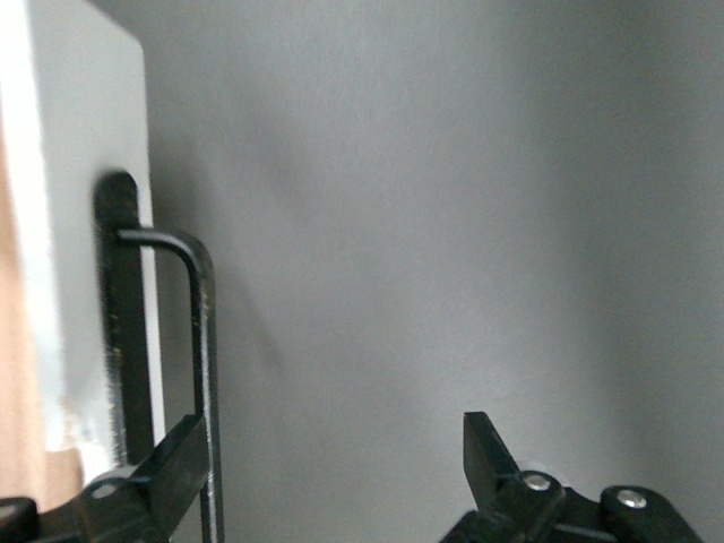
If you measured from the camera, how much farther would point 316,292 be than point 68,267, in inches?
Approx. 7.2 in

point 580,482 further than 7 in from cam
Yes

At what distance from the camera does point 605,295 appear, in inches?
Approx. 13.0 in

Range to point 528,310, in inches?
Approx. 13.0 in

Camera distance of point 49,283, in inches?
Approx. 5.0 in

